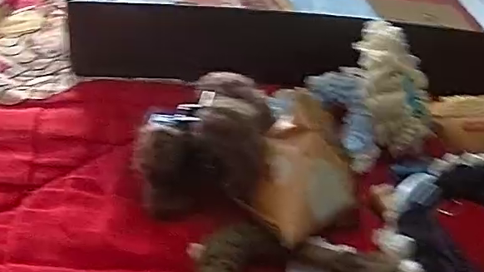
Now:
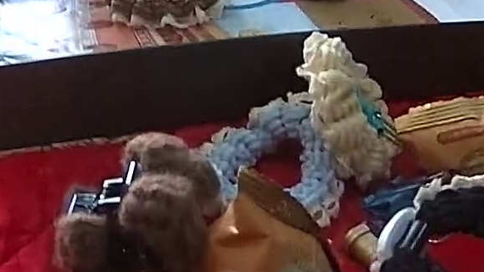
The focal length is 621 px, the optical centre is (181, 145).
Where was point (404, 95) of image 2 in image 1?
[444, 89]
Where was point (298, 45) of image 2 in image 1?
[359, 26]
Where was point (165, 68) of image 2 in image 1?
[240, 29]
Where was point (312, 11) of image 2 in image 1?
[376, 4]
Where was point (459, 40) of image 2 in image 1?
out of view
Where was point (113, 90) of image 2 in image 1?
[196, 39]
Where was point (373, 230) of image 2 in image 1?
[395, 191]
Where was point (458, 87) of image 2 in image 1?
out of view
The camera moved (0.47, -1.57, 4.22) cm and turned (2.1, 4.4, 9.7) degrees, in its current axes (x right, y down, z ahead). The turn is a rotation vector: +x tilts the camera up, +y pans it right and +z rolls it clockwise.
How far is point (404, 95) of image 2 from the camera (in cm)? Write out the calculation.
Match in image 1: (444, 89)
Lens distortion: too large to triangulate
Depth by eye ≈ 29.0 cm
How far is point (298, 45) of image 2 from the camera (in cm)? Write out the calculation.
Match in image 1: (359, 26)
Lens distortion: too large to triangulate
Depth by eye ≈ 25.9 cm
